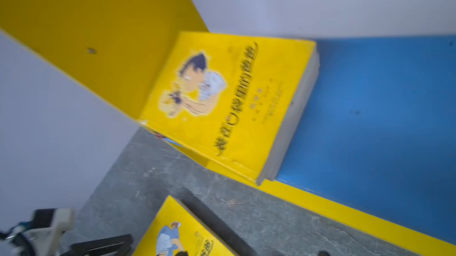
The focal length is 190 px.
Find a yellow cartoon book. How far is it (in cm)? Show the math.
Pixel: (228, 98)
Edge pixels: (203, 156), (256, 37)
Apparent span = sqrt((256 - 203)^2 + (156 - 37)^2) = 130 px
True span ≈ 15.1 cm
Distance from the camera = focal length * true span / apparent span = 190 * 15.1 / 130 = 22.1 cm
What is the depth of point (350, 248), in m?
0.283
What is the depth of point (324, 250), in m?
0.294
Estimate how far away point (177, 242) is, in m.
0.354
